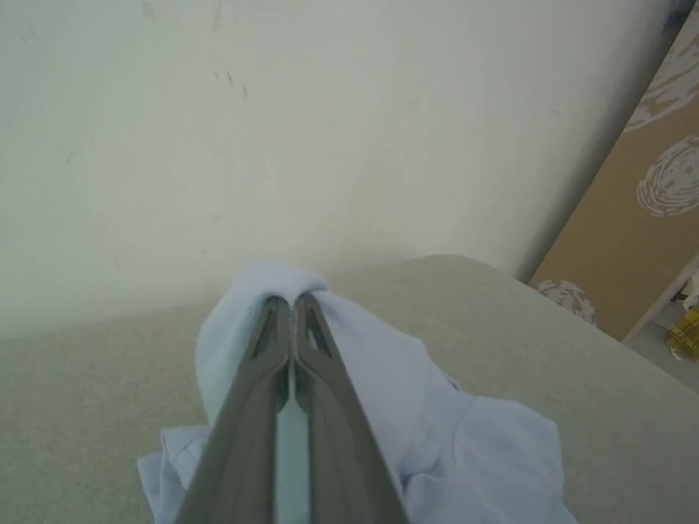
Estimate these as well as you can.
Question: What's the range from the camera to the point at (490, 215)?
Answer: 81.0 cm.

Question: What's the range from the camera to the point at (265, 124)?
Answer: 41.4 cm.

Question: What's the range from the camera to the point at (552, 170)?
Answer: 84.9 cm.

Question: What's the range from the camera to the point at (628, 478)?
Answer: 30.6 cm.

